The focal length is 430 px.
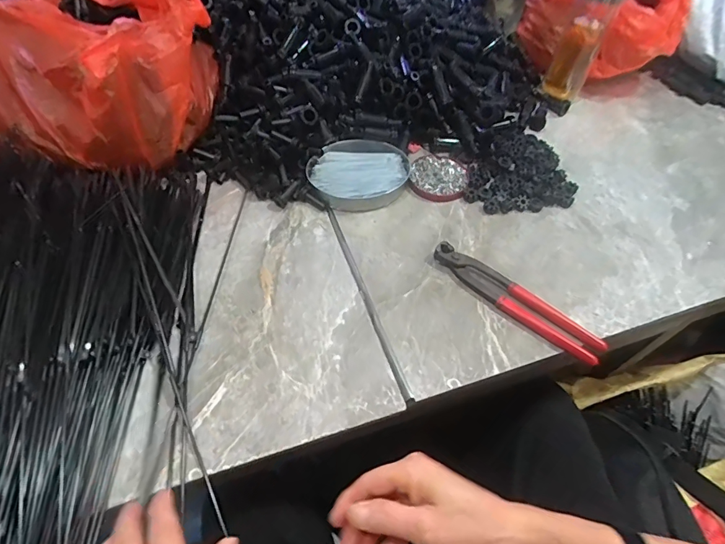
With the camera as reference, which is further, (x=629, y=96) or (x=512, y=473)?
(x=629, y=96)

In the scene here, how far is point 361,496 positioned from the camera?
347 millimetres

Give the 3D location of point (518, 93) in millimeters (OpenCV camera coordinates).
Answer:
(249, -284, 689)

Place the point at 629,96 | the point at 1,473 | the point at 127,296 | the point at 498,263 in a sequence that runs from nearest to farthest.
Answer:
1. the point at 1,473
2. the point at 127,296
3. the point at 498,263
4. the point at 629,96

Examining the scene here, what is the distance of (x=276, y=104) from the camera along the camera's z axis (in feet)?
1.925

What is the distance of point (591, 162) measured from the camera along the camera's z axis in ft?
2.059

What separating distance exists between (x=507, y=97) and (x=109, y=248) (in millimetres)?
584

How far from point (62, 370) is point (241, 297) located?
0.168 m

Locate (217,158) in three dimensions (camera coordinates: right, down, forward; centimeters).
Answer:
(-18.9, -14.9, 56.7)

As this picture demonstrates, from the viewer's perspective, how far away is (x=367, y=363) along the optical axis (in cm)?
43.0

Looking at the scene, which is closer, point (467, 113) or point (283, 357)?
point (283, 357)

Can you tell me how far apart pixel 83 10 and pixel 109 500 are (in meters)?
0.647

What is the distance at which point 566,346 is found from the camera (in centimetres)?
44.7

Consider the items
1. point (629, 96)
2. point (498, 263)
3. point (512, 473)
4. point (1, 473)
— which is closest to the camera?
point (1, 473)

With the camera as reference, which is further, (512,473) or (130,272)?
(512,473)

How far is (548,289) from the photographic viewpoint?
492mm

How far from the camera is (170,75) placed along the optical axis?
503 millimetres

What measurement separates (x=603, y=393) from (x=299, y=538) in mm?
489

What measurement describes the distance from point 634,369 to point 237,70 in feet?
2.468

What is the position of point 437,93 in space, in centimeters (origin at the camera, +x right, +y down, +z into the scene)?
(10.6, -25.4, 61.7)

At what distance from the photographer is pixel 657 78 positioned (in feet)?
2.443

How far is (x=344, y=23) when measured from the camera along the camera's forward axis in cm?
64.6

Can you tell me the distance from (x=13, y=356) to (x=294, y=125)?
394mm
